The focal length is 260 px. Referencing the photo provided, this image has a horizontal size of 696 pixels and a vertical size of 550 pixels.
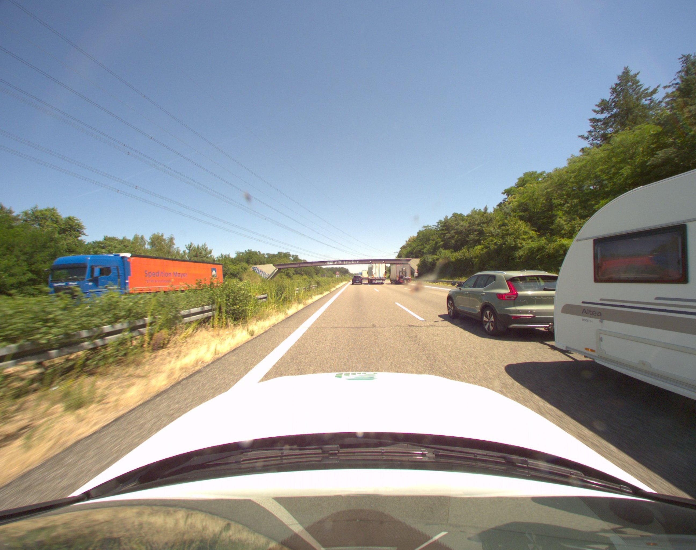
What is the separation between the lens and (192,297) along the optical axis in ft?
22.3

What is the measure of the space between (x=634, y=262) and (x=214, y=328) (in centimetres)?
769

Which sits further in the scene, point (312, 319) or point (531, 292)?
point (312, 319)

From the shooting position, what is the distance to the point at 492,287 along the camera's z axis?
6.59 m

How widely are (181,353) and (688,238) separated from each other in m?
7.25

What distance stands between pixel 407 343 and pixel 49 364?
577 centimetres

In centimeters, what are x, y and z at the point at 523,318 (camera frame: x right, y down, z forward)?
(346, 91, 527)

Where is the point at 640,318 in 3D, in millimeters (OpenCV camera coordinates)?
(3180, 493, 2875)

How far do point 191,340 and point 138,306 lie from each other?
151cm

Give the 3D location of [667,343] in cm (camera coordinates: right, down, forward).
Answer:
(321, 71, 266)

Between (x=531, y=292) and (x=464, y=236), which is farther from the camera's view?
(x=464, y=236)

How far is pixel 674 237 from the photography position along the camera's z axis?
102 inches

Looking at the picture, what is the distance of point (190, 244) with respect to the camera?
47944 millimetres

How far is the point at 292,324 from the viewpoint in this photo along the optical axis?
8.33 metres

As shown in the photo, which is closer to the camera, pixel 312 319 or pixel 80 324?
pixel 80 324

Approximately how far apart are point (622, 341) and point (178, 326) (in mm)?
7450

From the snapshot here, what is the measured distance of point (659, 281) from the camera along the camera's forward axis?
271cm

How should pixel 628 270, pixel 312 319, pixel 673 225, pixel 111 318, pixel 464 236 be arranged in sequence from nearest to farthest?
pixel 673 225
pixel 628 270
pixel 111 318
pixel 312 319
pixel 464 236

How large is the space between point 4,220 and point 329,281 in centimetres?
3251

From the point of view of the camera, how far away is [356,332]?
7.15 meters

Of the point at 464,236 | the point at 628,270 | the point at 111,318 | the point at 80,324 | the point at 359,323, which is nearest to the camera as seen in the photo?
the point at 628,270

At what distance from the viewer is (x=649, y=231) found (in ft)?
9.15

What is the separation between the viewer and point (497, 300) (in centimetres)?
621
